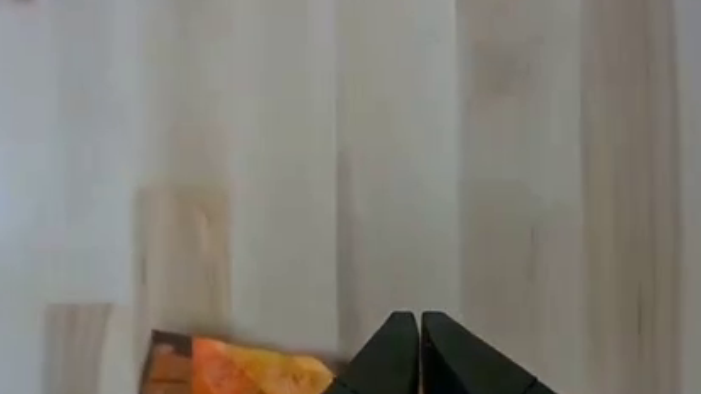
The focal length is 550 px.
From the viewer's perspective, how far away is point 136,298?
0.230m

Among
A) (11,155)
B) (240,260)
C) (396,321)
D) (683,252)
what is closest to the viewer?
(396,321)

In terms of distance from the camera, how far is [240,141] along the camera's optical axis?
0.736 feet

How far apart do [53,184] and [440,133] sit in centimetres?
16.5

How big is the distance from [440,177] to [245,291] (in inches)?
3.53

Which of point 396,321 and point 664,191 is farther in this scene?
point 664,191

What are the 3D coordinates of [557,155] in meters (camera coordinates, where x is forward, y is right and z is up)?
(0.201, 0.076, 0.015)

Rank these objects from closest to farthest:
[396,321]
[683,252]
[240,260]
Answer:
1. [396,321]
2. [683,252]
3. [240,260]

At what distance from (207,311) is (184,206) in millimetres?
44

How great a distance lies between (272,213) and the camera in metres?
0.220

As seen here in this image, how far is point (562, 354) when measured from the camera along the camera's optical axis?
0.197m

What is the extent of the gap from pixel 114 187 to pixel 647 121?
0.690 ft

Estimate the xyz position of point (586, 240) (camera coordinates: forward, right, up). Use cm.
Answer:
(19.8, 8.6, -1.6)

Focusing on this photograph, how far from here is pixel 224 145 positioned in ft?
0.740

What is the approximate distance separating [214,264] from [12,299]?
95 millimetres

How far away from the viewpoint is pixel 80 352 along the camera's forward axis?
23.3 cm

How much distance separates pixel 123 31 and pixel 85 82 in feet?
0.088

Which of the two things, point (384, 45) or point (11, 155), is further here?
point (11, 155)

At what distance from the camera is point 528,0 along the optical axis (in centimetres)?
20.6

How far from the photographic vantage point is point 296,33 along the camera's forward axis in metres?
0.222

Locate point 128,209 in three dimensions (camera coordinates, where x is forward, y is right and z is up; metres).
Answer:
(0.232, -0.093, -0.006)

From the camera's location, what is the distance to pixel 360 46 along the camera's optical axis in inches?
8.54

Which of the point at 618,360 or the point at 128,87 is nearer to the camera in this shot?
the point at 618,360
